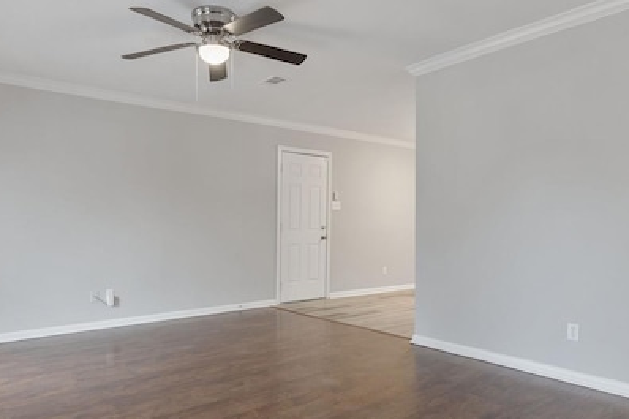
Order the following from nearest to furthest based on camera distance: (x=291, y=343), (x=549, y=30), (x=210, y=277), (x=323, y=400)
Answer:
(x=323, y=400) < (x=549, y=30) < (x=291, y=343) < (x=210, y=277)

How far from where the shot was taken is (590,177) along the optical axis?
3.37m

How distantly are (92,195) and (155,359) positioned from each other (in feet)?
6.67

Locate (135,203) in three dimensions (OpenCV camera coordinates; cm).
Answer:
(-202, -6, 520)

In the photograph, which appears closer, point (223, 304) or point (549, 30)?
point (549, 30)

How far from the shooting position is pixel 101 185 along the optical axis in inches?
196

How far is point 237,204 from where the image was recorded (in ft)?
20.0

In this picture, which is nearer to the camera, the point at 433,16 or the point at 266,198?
the point at 433,16

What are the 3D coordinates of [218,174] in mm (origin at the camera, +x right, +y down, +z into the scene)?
(-1212, -426, 5901)

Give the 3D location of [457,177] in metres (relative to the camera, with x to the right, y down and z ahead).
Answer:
(1.23, -0.26, 4.19)

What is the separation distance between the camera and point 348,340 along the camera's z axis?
4.58 m

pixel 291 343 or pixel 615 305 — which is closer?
pixel 615 305

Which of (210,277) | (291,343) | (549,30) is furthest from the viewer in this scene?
(210,277)

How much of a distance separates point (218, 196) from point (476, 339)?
3.43 metres

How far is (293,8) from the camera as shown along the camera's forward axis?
3.18 metres

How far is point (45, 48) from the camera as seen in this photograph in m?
3.79

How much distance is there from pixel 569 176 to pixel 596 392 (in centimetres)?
150

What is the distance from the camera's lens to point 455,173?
420cm

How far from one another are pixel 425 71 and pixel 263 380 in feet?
9.95

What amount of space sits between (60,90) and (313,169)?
339cm

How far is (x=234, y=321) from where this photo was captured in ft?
17.6

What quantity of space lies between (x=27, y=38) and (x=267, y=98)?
8.06 feet

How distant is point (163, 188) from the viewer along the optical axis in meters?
5.42
